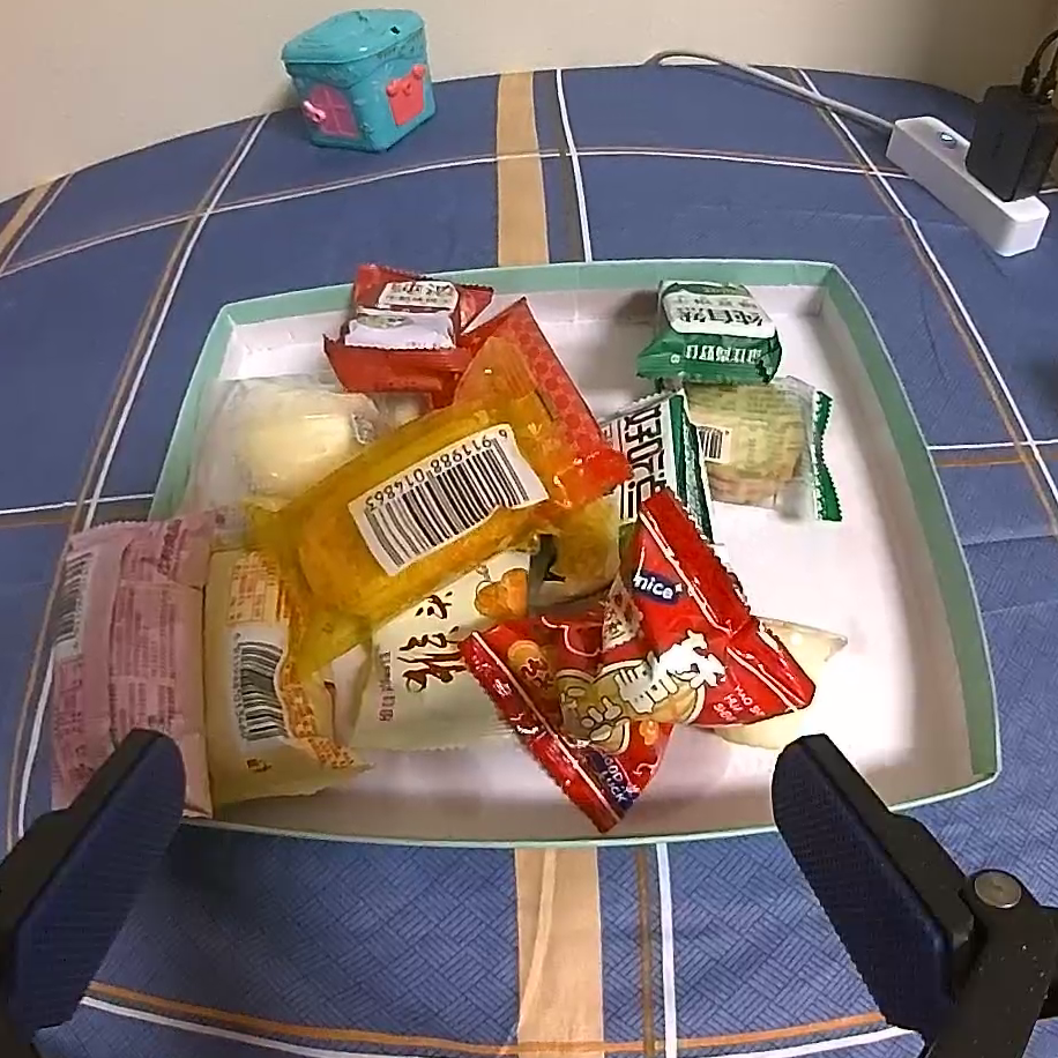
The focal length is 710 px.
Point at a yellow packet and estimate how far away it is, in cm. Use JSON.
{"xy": [462, 482], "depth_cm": 19.0}
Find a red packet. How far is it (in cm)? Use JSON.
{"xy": [720, 664], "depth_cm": 16.7}
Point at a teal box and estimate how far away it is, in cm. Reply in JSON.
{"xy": [359, 65], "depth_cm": 36.9}
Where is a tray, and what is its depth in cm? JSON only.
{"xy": [906, 695], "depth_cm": 20.6}
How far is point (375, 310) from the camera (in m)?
0.266
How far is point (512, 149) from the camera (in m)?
0.400
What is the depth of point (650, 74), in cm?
45.4
